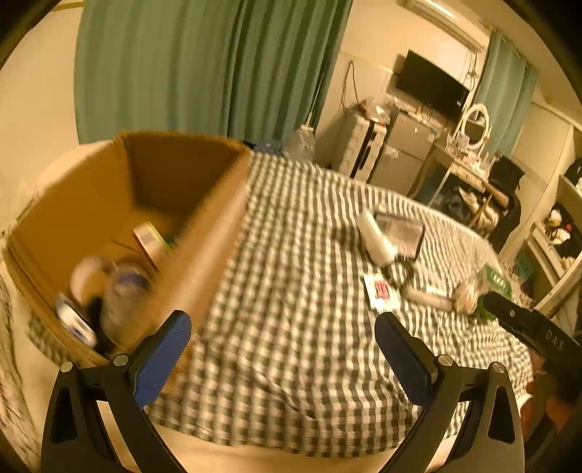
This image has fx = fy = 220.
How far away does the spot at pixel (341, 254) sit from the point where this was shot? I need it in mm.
373

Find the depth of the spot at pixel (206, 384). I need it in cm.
19.8

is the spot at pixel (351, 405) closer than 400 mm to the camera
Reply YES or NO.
YES

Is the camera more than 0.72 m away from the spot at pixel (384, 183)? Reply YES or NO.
YES

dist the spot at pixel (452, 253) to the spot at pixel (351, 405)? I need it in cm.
45.9

